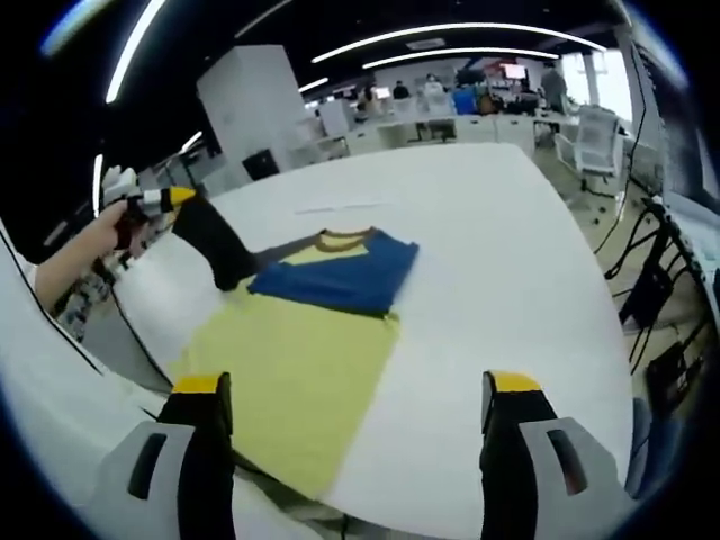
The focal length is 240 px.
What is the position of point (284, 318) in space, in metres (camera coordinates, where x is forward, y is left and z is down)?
(0.359, 0.114, 0.075)

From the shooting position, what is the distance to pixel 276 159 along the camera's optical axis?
284.3 cm

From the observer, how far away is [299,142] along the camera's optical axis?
260.2cm

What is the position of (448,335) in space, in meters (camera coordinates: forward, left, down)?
(0.258, -0.107, 0.076)

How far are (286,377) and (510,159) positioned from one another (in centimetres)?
87.7

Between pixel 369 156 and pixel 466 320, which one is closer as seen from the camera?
pixel 466 320

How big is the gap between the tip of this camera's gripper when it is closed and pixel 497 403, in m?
0.07

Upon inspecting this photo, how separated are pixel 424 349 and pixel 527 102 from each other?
2591 mm

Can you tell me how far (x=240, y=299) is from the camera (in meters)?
0.44

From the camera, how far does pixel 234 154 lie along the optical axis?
288.2 centimetres

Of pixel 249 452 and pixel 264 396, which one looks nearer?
pixel 249 452

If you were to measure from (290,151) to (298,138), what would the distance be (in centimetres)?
38.6

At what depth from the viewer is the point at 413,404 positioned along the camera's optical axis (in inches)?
8.23

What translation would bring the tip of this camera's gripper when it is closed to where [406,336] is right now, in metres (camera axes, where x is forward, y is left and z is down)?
(0.148, -0.049, 0.024)

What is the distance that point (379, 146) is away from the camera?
2251 mm

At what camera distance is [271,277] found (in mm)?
450

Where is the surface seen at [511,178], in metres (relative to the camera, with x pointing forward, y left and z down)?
(0.515, -0.421, -0.253)

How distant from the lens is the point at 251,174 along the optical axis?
2521mm

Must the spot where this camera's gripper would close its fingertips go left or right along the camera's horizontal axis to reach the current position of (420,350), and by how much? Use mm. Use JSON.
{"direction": "right", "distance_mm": 61}

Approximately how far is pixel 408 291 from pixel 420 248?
0.10m

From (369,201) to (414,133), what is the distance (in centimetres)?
451.3

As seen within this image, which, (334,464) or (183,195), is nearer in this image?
(334,464)

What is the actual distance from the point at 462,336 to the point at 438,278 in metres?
0.11

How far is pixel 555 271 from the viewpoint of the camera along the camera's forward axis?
0.864ft

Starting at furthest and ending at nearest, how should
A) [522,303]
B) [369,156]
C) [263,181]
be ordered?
[263,181]
[369,156]
[522,303]

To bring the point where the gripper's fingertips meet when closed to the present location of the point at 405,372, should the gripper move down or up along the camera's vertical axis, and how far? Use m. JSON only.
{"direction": "down", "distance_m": 0.055}

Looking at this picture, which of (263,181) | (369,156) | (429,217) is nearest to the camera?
(429,217)
